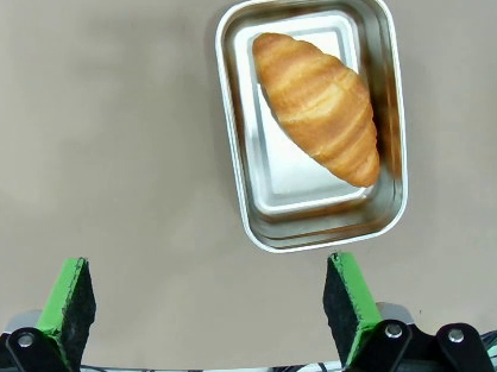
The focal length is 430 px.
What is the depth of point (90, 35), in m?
0.341
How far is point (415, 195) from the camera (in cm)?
35.4
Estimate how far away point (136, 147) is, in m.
0.359
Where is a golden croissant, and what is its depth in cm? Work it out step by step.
Location: (318, 99)
Opposite edges: (291, 138), (350, 70)
Size in pixels = √((350 - 291)² + (138 - 70)²) = 90 px
True size ≈ 6.7 cm
Distance from the camera = focal length · true size / size in pixels = 430 · 6.7 / 90 = 32.0 cm
